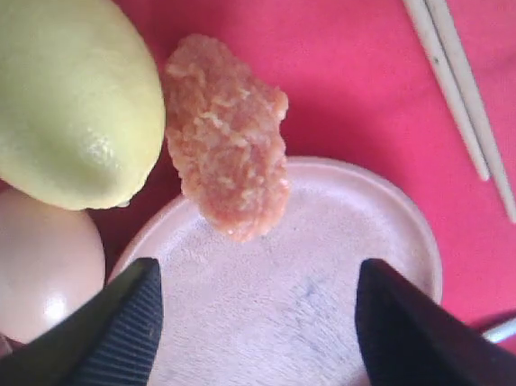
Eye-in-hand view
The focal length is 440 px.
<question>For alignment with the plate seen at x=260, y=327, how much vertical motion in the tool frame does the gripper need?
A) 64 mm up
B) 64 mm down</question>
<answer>B</answer>
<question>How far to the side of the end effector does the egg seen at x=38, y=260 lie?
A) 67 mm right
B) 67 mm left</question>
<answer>B</answer>
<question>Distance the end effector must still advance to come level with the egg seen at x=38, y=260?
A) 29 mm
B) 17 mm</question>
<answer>B</answer>
